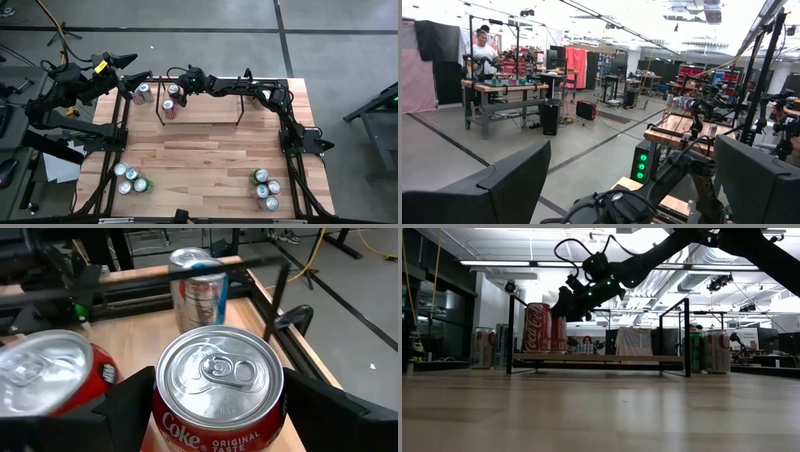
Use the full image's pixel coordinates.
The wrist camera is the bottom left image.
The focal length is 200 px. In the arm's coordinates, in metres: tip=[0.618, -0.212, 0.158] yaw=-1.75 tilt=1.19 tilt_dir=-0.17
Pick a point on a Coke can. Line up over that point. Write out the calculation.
Coke can: pixel (217, 374)
Going straight down, the gripper lands at: (222, 374)
Offset right in the picture ≈ -0.004 m
Offset up in the picture ≈ -0.014 m
Picture right, in the arm's axes = (cos(yaw), sin(yaw)) = (cos(-1.75), sin(-1.75)) = (-0.178, -0.984)
Picture up, in the arm's axes = (-sin(yaw), cos(yaw)) = (0.984, -0.178)
Move = offset right × picture right + offset up × picture up = -0.004 × (-0.178, -0.984) + (-0.014) × (0.984, -0.178) = (-0.013, 0.006) m
Goal = tip + move = (0.618, -0.212) + (-0.013, 0.006) = (0.605, -0.206) m
Distance to move = √((-0.013)² + 0.006²) = 0.014 m
Lined up already (within 0.02 m)? 0.014 < 0.02, so yes
